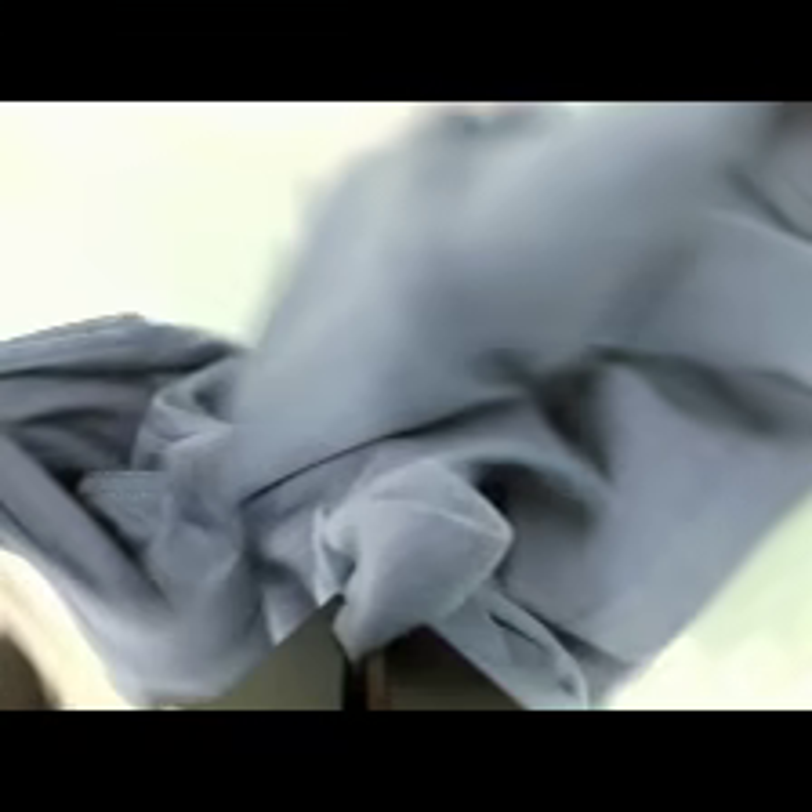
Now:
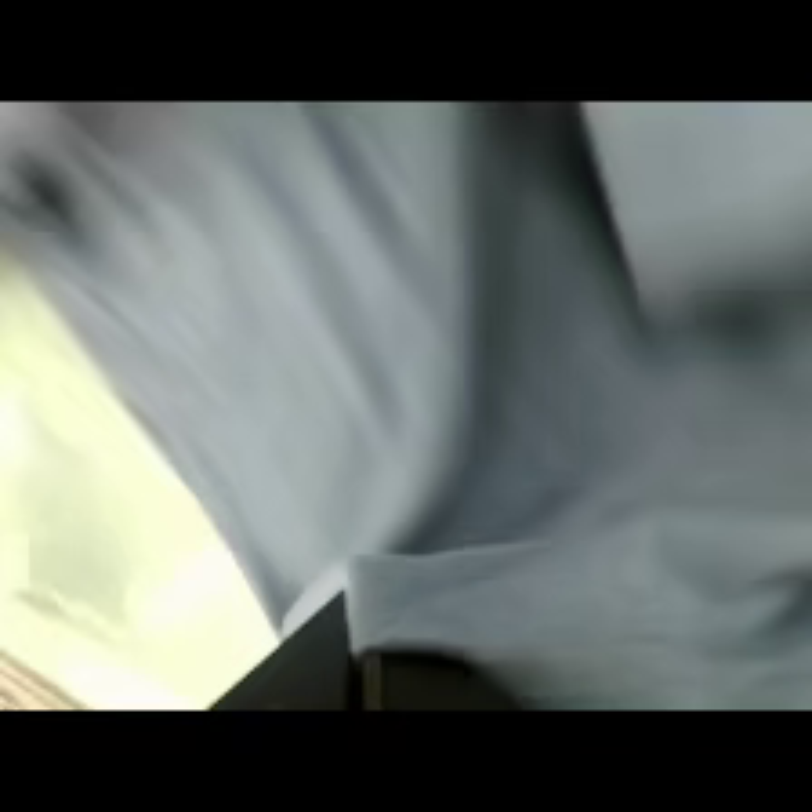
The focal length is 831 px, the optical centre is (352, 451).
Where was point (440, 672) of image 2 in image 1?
on the gripper
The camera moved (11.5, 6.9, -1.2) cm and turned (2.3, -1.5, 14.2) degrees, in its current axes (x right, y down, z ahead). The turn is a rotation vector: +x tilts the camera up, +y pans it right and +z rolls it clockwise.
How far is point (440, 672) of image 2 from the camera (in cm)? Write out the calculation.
Same point in image 1: it moves with the camera, so can't triangulate
Depth by eye ≈ 14.3 cm
